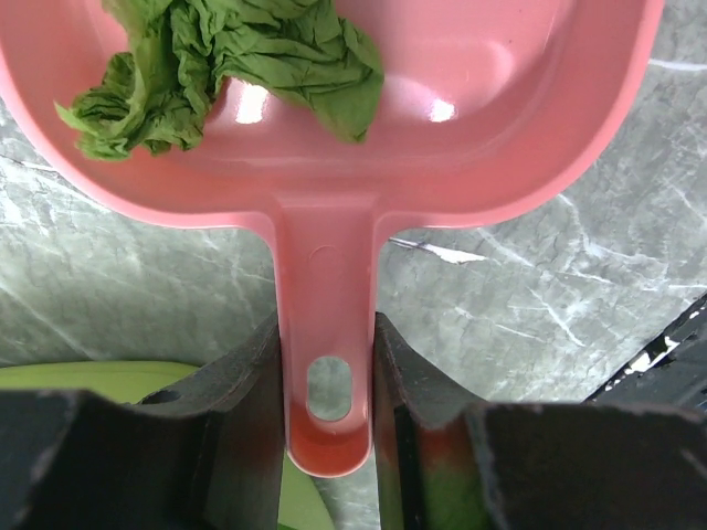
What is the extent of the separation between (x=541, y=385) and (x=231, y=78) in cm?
21.4

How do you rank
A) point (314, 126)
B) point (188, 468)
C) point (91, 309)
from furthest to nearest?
point (91, 309)
point (314, 126)
point (188, 468)

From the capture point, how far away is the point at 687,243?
169mm

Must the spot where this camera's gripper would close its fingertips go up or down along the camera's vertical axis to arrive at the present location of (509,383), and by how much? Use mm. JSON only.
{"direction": "down", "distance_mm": 45}

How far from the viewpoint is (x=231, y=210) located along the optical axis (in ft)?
0.36

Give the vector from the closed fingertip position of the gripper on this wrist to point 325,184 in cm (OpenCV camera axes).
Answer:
(-0.2, -4.1, -2.5)

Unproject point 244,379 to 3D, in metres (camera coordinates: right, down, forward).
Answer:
(-0.021, 0.022, 0.086)

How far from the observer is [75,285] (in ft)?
0.61

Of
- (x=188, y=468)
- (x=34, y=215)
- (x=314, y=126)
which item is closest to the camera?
(x=188, y=468)

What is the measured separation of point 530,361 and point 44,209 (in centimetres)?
22.7

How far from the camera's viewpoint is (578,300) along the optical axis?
0.19m

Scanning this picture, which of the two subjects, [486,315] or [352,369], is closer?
[352,369]

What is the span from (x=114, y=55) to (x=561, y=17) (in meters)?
0.12

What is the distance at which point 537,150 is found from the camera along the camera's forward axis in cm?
11.4

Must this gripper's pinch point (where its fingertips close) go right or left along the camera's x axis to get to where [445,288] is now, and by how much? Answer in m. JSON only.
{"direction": "right", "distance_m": 0.046}

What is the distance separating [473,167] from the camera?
0.13m

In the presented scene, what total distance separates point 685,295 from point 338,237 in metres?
0.17

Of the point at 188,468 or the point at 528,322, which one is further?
the point at 528,322

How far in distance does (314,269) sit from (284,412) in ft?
0.13

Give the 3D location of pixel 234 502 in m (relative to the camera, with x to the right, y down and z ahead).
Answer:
(-0.019, 0.038, 0.069)

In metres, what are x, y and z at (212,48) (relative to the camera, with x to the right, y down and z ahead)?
(-0.037, -0.058, 0.114)

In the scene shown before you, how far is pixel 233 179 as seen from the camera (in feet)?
0.43

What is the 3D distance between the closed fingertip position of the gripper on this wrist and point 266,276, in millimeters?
47

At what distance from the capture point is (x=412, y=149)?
0.435ft

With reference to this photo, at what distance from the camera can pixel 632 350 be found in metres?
0.21

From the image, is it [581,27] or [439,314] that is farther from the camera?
[439,314]

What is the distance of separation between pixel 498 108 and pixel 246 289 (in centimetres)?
12.2
